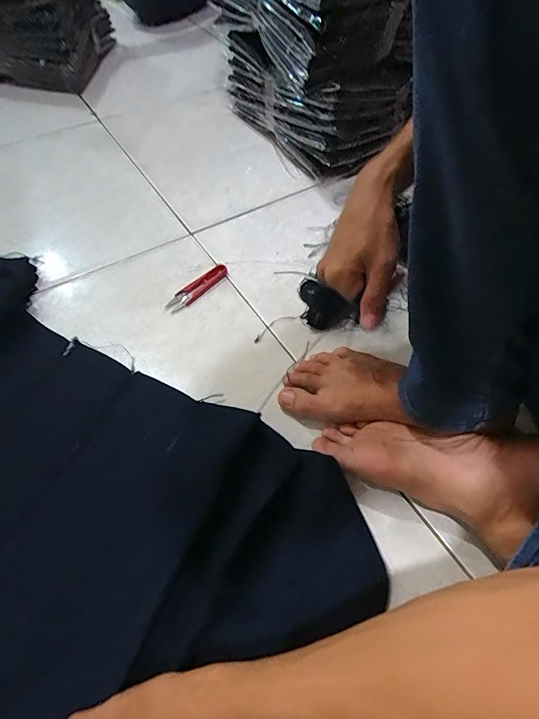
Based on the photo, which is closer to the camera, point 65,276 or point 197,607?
point 197,607

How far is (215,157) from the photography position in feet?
2.402

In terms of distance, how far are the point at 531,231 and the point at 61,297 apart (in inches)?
20.37

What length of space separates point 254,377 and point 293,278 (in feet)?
0.555

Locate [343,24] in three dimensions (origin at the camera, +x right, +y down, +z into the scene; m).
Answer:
(0.092, -0.415, 0.503)

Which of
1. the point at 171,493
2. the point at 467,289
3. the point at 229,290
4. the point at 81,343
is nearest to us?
the point at 467,289

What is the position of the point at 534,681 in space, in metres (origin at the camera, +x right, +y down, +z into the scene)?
(0.114, 0.139, 0.174)

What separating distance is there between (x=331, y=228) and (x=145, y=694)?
0.580m

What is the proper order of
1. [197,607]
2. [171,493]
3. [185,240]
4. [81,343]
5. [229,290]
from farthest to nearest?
[185,240], [229,290], [81,343], [171,493], [197,607]

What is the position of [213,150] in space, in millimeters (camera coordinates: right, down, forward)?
(-102, -382, 740)

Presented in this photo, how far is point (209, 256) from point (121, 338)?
17.5cm

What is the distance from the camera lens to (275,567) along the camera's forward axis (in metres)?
0.356

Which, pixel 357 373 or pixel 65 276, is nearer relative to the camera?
pixel 357 373

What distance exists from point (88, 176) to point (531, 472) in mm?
742

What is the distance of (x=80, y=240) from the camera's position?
1.938 ft

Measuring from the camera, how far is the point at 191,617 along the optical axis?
1.072 feet

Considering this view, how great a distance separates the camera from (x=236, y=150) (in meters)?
0.746

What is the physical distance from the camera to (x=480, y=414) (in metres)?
0.368

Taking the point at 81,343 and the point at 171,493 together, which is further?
the point at 81,343

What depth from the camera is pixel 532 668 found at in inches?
6.96

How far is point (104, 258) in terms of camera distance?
574 mm

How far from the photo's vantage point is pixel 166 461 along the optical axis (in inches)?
16.28

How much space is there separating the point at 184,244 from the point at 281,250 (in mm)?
143
